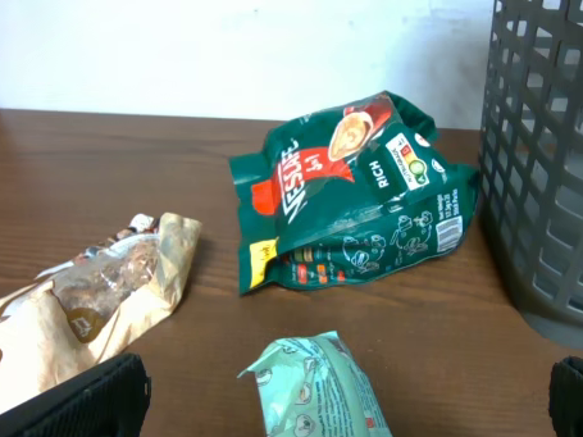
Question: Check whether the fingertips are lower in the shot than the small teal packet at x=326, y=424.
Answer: No.

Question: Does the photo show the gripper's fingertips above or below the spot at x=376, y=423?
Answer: In the photo, the gripper's fingertips are above the spot at x=376, y=423.

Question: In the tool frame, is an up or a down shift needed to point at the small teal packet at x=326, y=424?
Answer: Move the gripper down.

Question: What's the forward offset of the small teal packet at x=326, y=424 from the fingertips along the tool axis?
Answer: Around 2.7 inches to go.

